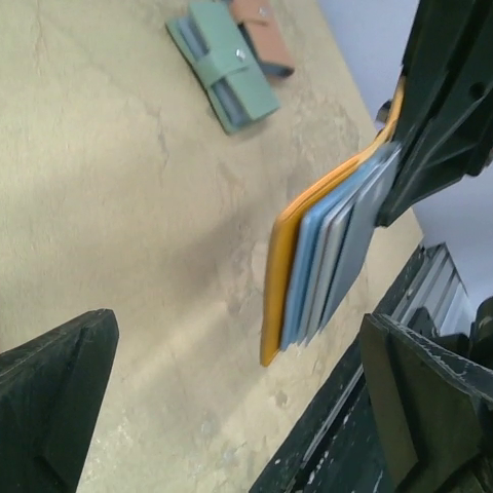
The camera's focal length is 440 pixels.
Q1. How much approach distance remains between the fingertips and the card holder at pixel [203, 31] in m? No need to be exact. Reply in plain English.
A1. The axial distance from the jaws to the card holder at pixel [203, 31] is 0.29 meters.

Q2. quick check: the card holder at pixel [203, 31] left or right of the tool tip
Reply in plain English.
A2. With the gripper as reference, the card holder at pixel [203, 31] sits to the left.

